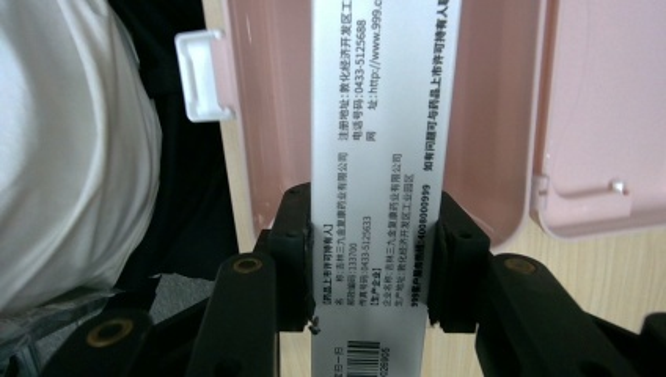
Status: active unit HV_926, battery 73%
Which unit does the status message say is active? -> HV_926
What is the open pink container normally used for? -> Storing or carrying small items
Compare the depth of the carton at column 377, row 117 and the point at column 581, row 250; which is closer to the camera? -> The carton at column 377, row 117 is closer to the camera.
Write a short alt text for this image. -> A robotic gripper grasps a white box with printed Chinese text over an open pink case.
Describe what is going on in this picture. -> A black gripper is holding a narrow white package printed with Chinese text above an open pink plastic case. The case sits on a light wood-coloured surface. On the left there is white fabric next to something black.
